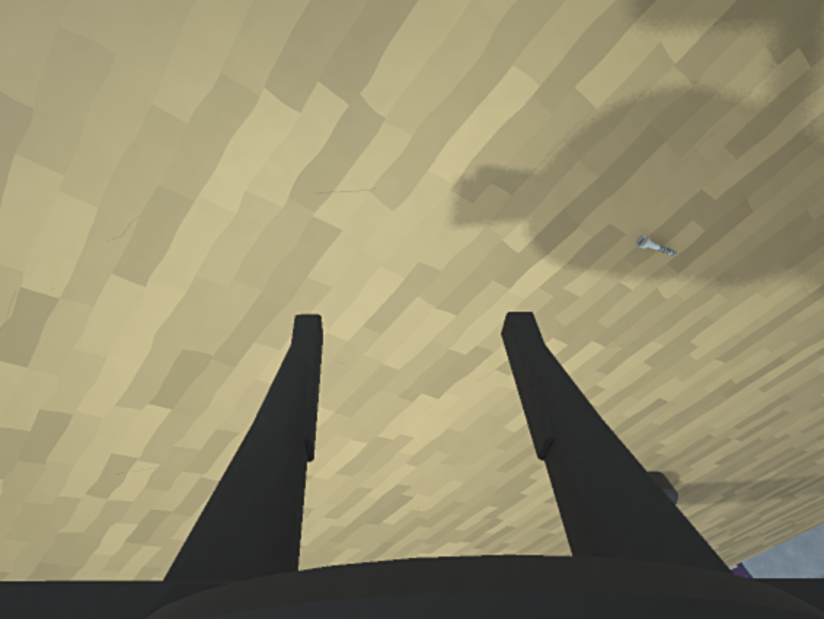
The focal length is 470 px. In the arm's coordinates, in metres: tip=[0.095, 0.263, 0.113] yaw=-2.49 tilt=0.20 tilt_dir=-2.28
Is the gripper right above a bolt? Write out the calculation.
Bolt: at (652, 245)
Spot straight below the gripper: (341, 149)
Offset right in the image ≈ 0.152 m
Offset up in the image ≈ -0.064 m
Image right, in the arm's axes = (cos(yaw), sin(yaw)) = (cos(-2.49), sin(-2.49)) = (-0.795, -0.606)
Image up, in the arm's axes = (-sin(yaw), cos(yaw)) = (0.606, -0.795)
Move = offset right × image right + offset up × image up = 0.152 × (-0.795, -0.606) + (-0.064) × (0.606, -0.795) = (-0.160, -0.041) m
Goal = tip + move = (0.095, 0.263) + (-0.160, -0.041) = (-0.065, 0.222) m
Length of the move = √((-0.160)² + (-0.041)²) = 0.165 m
Lined up (within 0.02 m)? 0.165 ≥ 0.02, so no
